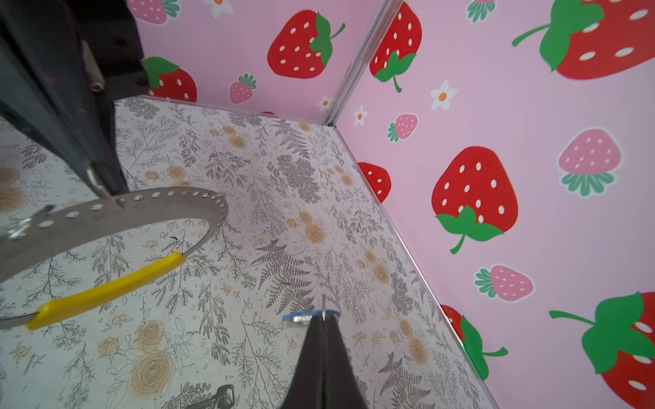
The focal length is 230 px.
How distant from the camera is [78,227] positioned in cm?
10.6

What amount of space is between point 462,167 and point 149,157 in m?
0.642

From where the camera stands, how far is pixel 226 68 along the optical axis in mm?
594

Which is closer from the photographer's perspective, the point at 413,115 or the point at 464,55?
the point at 464,55

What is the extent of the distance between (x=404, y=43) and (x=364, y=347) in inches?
26.89

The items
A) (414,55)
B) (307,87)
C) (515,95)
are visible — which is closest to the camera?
(515,95)

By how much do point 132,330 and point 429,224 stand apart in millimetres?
590

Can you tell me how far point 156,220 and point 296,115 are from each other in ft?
2.359

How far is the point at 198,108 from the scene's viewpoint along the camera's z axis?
1.851 feet

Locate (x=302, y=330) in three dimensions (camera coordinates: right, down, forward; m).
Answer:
(-0.034, 0.199, 0.370)

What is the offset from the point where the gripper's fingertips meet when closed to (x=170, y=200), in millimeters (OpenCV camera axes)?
(-88, -50, 38)

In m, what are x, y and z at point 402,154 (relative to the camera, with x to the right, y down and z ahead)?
(0.218, -0.116, 0.635)

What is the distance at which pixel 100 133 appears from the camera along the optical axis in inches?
4.20

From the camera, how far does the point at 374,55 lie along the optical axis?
0.692 m

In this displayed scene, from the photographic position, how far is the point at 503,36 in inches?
17.46

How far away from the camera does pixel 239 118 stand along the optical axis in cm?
61.1

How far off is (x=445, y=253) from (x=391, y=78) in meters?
0.467

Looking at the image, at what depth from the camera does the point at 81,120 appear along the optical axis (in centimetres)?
10.1

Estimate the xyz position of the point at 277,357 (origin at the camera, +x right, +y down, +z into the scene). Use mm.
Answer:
(-67, 215, 334)

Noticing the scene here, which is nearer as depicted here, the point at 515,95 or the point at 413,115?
the point at 515,95

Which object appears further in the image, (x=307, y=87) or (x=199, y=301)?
(x=307, y=87)

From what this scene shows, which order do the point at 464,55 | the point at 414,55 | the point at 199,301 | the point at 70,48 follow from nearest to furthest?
1. the point at 70,48
2. the point at 199,301
3. the point at 464,55
4. the point at 414,55

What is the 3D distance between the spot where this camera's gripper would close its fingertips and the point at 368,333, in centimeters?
37.7

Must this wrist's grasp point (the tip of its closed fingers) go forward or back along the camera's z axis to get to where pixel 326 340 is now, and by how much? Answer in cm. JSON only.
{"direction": "back", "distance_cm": 1.7}

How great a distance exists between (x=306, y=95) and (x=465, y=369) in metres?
0.782

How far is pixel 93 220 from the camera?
108 millimetres

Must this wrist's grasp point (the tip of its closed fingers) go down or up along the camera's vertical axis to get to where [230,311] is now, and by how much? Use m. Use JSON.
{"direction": "down", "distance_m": 0.106}
